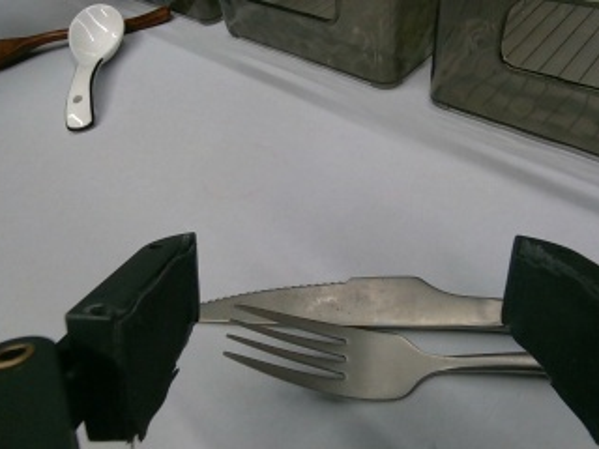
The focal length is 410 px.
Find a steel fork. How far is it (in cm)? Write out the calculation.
Location: (375, 363)
Opposite edges: (378, 398), (389, 334)
Apparent size = √((389 − 378)² + (398 − 334)²) = 65 px
True size ≈ 2.1 cm
Distance from the camera = focal length × true size / apparent size = 410 × 2.1 / 65 = 13.2 cm
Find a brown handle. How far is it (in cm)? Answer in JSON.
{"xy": [135, 23], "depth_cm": 32.9}
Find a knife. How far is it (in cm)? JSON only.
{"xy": [388, 302], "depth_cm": 14.6}
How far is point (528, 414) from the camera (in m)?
0.12
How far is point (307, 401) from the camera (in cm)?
12.9
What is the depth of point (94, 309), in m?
0.06
